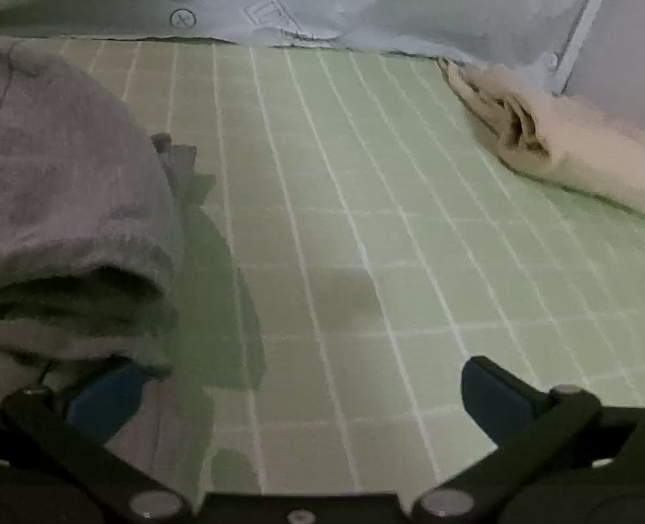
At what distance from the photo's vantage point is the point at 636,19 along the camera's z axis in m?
0.484

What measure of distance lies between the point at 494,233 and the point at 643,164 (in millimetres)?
189

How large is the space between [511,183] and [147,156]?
0.299 meters

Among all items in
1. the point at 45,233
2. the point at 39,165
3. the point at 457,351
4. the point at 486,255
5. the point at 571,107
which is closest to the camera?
the point at 45,233

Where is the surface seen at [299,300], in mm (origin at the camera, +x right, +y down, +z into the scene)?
(-12, 19, 251)

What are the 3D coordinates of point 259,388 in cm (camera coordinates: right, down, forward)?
(-2.7, 5.5, 21.0)

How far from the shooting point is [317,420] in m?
0.205

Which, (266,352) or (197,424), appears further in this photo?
(266,352)

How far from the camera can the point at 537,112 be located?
14.13 inches

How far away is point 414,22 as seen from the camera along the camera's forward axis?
507 millimetres

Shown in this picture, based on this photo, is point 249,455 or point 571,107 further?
point 571,107

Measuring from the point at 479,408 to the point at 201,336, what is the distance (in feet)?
0.462

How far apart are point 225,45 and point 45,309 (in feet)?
1.231

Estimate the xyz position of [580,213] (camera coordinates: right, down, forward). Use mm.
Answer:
(225, -40, 390)

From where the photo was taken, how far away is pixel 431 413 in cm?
22.0

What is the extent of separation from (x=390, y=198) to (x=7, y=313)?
9.68 inches

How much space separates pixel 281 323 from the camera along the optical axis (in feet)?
0.781

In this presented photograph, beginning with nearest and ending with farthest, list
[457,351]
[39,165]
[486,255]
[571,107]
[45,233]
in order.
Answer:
1. [45,233]
2. [39,165]
3. [457,351]
4. [486,255]
5. [571,107]

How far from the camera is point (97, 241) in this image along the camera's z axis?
16.4cm

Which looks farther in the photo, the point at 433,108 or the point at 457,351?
the point at 433,108

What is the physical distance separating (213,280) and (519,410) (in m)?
0.179

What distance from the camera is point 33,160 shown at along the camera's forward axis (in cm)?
19.9

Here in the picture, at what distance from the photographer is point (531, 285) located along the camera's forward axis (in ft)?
0.993
